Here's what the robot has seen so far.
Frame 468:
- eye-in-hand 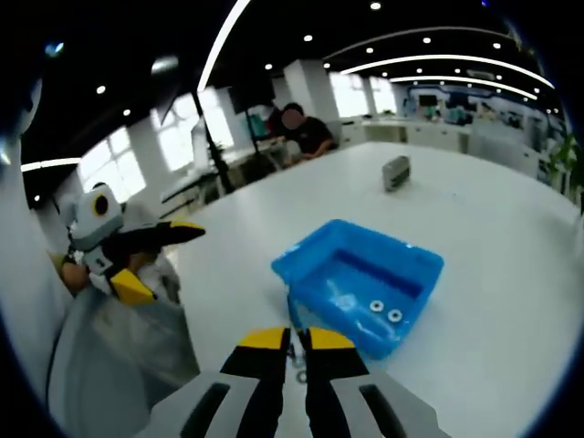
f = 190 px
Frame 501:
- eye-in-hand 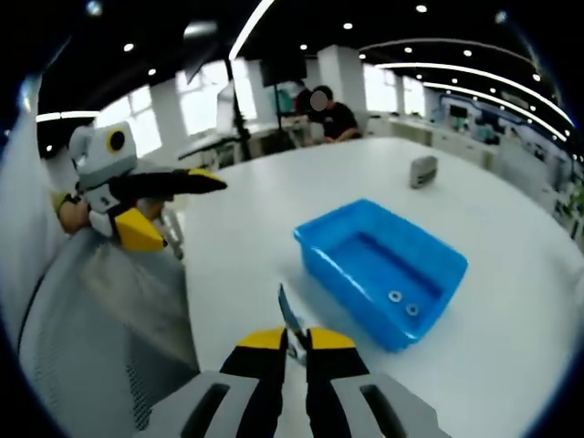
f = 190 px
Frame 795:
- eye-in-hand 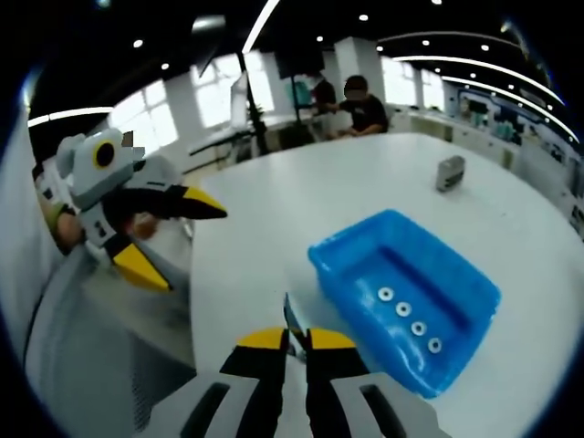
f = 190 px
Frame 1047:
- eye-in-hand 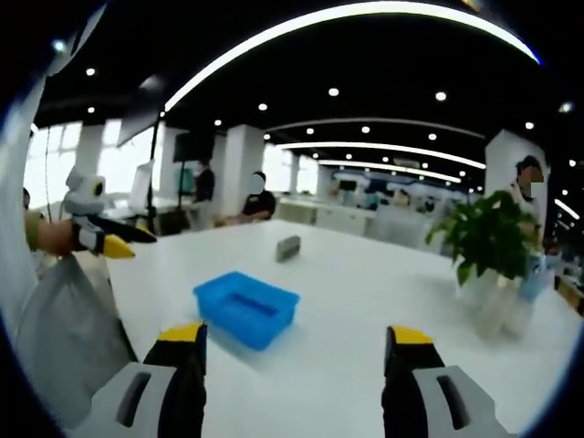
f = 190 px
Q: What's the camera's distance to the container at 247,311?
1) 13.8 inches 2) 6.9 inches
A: 1
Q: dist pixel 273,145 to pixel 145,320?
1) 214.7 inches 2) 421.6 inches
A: 1
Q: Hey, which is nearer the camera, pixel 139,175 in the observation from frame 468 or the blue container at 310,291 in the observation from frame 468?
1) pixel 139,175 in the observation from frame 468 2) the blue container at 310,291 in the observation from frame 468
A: 2
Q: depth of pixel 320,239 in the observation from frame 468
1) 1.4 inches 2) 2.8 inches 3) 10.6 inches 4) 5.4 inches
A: 3
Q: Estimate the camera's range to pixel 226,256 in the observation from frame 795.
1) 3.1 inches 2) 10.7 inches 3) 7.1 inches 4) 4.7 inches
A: 2
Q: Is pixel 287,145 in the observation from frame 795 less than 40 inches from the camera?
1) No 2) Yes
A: 1
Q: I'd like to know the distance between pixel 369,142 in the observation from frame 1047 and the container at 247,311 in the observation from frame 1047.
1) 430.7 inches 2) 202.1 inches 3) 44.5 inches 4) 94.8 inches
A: 2
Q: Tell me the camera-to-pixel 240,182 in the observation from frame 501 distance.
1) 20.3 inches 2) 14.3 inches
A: 1
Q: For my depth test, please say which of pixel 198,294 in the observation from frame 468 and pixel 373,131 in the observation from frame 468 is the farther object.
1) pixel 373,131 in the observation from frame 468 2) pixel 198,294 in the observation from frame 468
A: 1
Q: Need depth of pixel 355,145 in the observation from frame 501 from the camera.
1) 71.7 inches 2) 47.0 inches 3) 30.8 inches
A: 3
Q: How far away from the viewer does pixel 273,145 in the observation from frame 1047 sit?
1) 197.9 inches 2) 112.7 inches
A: 1
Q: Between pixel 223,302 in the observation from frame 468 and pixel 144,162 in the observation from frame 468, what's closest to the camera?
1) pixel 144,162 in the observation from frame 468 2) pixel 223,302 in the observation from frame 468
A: 2
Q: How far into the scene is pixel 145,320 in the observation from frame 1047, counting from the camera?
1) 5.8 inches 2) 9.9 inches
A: 2
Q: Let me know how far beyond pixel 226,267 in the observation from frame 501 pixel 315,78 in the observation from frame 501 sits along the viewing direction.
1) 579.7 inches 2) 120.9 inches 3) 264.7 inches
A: 2
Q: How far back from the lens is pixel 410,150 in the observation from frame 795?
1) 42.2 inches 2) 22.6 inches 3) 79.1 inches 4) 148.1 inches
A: 2
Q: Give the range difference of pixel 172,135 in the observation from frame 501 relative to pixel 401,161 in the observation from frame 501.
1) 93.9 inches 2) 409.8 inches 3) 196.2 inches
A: 1
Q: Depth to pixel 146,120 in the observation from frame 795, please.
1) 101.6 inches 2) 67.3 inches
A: 1
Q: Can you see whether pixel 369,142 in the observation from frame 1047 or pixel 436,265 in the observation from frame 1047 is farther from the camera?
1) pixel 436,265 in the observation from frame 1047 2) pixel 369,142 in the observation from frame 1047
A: 2
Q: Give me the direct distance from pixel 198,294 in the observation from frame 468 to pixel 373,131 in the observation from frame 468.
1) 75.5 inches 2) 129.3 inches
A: 2
